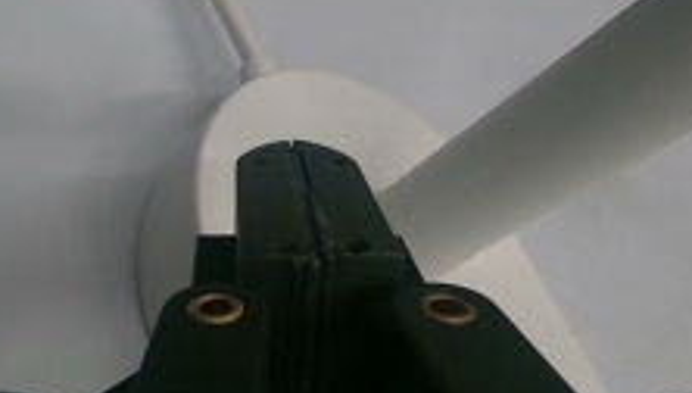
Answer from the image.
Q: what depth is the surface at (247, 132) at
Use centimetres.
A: Estimated at 14.8 cm.
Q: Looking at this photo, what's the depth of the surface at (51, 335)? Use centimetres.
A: About 13.0 cm.
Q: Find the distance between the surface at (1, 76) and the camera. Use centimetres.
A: It's 14.9 cm away.
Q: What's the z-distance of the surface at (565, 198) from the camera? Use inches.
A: Its depth is about 5.1 in.
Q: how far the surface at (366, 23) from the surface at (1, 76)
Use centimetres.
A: That's roughly 15.0 cm.
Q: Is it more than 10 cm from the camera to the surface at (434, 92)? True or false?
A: true
